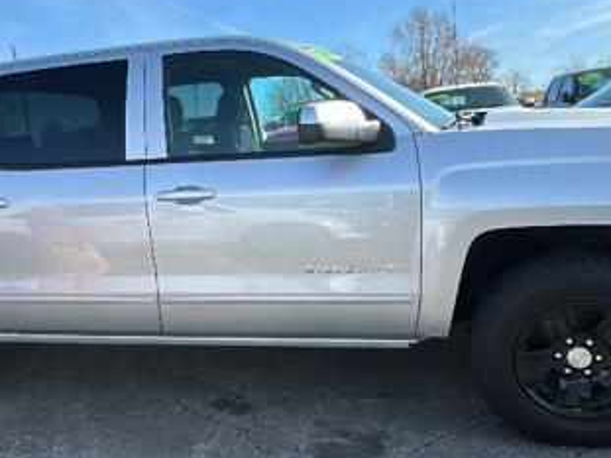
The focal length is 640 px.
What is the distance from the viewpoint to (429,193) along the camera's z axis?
270 centimetres

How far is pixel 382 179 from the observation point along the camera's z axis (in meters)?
2.72

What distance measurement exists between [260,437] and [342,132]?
1.51 m

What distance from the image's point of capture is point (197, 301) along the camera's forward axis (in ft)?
9.71

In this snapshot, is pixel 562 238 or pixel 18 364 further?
pixel 18 364

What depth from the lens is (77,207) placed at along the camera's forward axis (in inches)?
116

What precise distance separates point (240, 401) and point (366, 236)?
1275 mm

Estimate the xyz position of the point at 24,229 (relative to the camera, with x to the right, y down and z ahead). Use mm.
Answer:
(-1377, -1, 3009)

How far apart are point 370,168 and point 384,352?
167cm

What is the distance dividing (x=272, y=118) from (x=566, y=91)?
12.5m

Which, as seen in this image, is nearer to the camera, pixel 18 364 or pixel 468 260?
pixel 468 260

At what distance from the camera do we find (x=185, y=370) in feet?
12.7

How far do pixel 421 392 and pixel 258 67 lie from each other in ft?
6.19

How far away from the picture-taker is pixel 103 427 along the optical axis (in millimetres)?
3195

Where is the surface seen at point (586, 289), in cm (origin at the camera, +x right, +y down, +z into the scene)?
(112, 24, 266)

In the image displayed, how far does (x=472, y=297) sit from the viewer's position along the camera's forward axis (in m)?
3.05

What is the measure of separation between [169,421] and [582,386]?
194 centimetres

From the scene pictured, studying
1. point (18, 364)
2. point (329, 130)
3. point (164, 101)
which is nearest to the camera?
point (329, 130)

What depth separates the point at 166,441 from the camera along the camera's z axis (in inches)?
120

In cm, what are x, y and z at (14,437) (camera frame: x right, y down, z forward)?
(-149, 106, 313)

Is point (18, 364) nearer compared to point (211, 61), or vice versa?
point (211, 61)

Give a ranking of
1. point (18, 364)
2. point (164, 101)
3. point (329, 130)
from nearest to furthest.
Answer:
point (329, 130) → point (164, 101) → point (18, 364)

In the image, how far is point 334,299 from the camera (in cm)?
285
